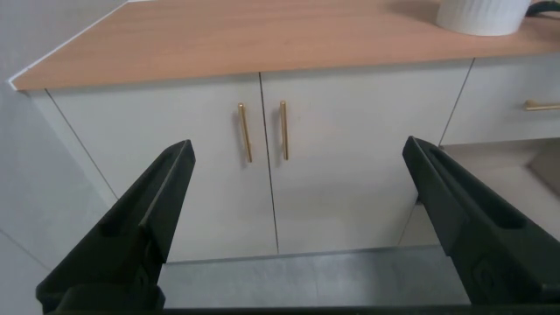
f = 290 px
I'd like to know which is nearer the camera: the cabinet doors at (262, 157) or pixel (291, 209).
cabinet doors at (262, 157)

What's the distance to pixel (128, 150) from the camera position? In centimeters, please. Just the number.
60.8

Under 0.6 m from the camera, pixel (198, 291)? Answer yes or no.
No.

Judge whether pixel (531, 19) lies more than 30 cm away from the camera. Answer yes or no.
Yes.

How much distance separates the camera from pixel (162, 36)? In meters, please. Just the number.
0.611

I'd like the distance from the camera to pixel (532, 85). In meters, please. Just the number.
0.586

